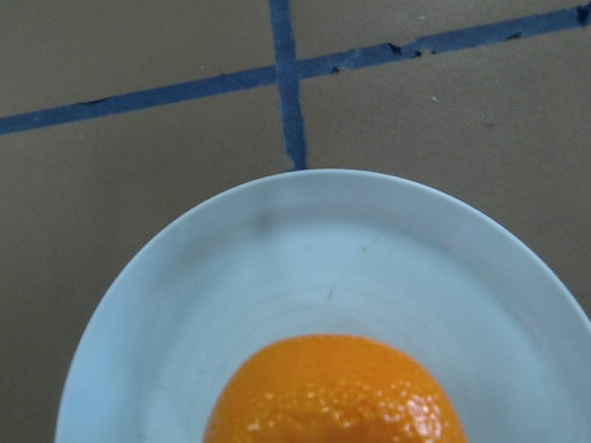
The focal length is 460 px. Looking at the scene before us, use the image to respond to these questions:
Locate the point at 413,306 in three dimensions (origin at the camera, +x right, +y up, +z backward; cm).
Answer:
(4.4, -3.2, -17.2)

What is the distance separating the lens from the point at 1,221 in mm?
216

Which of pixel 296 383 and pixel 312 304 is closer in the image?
pixel 296 383

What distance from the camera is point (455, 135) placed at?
0.189 metres

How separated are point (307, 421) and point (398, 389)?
0.083ft

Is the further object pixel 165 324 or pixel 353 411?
pixel 165 324

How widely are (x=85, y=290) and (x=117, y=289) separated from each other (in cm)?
3.1

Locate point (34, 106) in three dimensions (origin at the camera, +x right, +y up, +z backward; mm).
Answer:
(-132, 58, -230)

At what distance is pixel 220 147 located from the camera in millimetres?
206

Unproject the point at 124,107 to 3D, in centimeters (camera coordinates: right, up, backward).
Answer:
(-8.3, 5.5, -22.0)

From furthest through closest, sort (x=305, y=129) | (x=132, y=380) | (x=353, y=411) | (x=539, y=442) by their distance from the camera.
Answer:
(x=305, y=129) → (x=132, y=380) → (x=539, y=442) → (x=353, y=411)

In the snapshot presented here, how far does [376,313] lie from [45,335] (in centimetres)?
14.2

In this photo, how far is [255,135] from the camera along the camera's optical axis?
0.671 ft

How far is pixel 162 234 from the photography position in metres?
0.179

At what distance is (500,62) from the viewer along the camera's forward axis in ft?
0.636

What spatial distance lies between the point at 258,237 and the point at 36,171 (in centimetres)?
11.9

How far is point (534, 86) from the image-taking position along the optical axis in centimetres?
18.9

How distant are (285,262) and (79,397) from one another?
93 mm

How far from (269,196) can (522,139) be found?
10.4 centimetres

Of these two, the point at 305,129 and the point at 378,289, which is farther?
the point at 305,129

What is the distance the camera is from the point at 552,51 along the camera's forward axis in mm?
191

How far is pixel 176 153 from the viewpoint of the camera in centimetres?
20.9

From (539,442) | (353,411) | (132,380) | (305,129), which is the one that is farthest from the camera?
(305,129)
